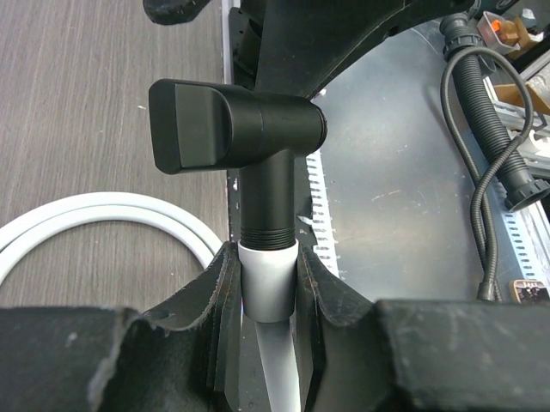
> From the camera, how far is point (73, 244) (cm)? Round it.
30 cm
> Relative to the camera, is point (395, 263) nearer than point (395, 148)? Answer yes or no.
yes
> Checking: how far is point (119, 79) from my camera right now (cm)? Round it.
38 cm
> Find the depth of point (147, 195). (in cm) Round it.
34 cm
> From where this photo was taken, how far away is point (485, 169) (cm)? Round it.
57 cm
> So how far away from us is point (216, 271) in this picture (cm)? Round it.
11 cm
